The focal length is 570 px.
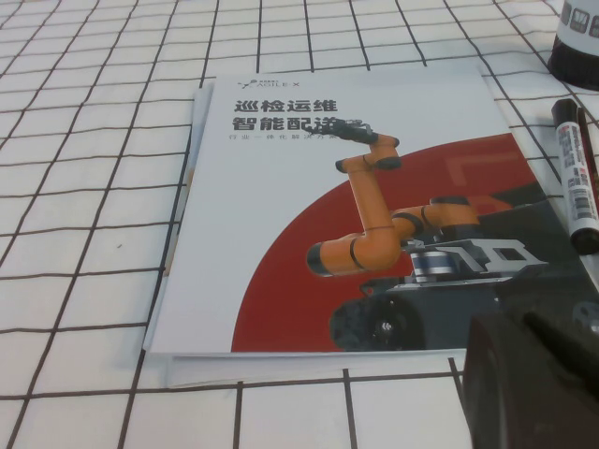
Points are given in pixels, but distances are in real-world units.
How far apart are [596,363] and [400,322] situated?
0.602 ft

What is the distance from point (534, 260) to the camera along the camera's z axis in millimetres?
296

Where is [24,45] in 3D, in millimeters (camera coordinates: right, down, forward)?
(-272, -190, 579)

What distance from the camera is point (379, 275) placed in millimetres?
294

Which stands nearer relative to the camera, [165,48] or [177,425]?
[177,425]

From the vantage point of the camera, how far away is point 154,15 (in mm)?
619

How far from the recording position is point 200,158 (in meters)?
0.383

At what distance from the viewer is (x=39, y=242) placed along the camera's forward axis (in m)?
0.343

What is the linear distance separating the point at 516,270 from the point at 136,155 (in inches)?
10.44

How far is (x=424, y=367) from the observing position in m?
0.255

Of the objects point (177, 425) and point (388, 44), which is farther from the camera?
point (388, 44)

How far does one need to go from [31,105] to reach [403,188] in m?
0.323

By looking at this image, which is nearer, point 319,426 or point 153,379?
point 319,426

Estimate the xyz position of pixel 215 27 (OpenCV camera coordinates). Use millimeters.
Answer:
(-79, -210, 582)

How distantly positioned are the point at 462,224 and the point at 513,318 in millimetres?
221

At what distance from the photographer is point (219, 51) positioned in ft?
1.756

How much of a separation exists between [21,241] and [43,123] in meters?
0.145

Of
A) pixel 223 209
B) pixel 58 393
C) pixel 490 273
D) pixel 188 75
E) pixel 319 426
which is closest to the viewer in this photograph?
pixel 319 426

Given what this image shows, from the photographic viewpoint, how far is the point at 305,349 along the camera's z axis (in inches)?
10.35

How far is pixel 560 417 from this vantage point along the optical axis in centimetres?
7.1

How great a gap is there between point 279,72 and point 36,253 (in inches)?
10.20

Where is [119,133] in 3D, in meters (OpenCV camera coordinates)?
(-0.132, -0.076, 0.432)

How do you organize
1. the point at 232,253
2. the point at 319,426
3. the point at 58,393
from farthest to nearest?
the point at 232,253 → the point at 58,393 → the point at 319,426
